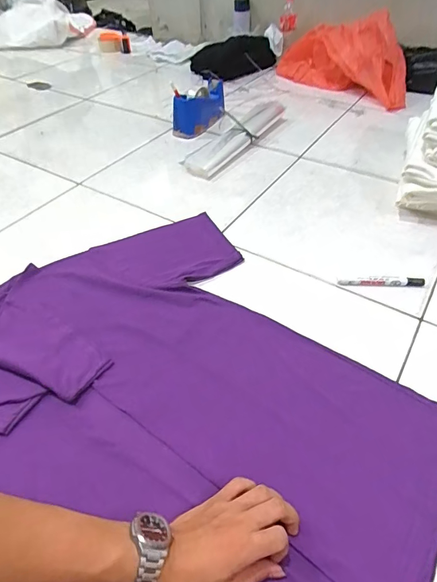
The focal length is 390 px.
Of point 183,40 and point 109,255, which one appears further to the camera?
point 183,40

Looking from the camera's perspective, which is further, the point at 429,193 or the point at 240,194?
the point at 240,194

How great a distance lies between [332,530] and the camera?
427 mm

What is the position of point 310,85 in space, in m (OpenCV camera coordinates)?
(0.277, -0.621, 1.173)

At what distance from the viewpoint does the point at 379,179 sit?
0.90 m

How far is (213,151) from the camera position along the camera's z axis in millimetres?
920

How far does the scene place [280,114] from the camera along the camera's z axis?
101.6 centimetres

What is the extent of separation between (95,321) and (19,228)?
1.189 feet

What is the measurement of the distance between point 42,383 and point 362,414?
1.441 ft

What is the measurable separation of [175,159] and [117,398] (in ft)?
2.05

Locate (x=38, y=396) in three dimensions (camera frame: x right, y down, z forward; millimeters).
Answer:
(-247, 146, 536)

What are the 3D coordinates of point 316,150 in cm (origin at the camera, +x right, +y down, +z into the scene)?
(24.2, -34.5, 95.8)

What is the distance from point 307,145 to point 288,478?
78.2cm

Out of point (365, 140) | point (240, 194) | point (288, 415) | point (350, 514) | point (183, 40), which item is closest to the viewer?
point (350, 514)

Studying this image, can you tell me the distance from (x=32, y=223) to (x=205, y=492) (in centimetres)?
67.6

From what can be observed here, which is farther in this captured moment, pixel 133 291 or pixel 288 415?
pixel 133 291

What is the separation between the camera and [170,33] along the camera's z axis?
1.36 metres

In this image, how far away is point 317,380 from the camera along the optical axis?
0.55 meters

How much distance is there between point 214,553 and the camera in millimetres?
369

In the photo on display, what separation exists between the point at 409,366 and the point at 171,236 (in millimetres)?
480

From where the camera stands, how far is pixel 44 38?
1.65 m

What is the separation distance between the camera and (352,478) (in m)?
0.46

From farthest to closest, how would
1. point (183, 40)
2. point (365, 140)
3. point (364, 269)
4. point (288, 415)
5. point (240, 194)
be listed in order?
1. point (183, 40)
2. point (365, 140)
3. point (240, 194)
4. point (364, 269)
5. point (288, 415)
